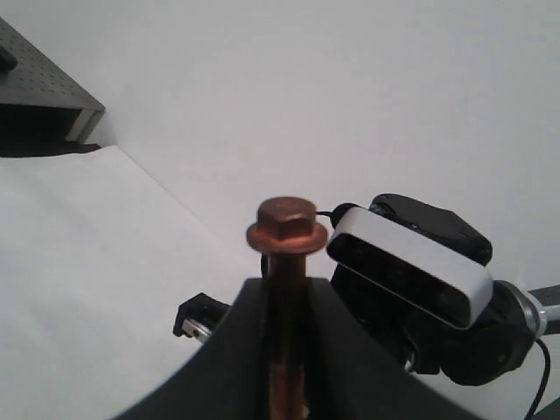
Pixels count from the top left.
Looking at point column 175, row 78 and point column 396, row 382, what sits nearer the lens is point column 396, row 382.
Seen from the camera, point column 340, row 98 lies at a depth of 0.73 m.
Judging by eye, point column 123, row 393 is 0.42 m from the camera.
Point column 486, row 171 has a depth from the camera of 0.71 m.
The estimated depth of point column 43, row 108 from the camera is 0.67 m.
The distance from point column 123, row 393 to point column 486, row 171 is 0.61 m.
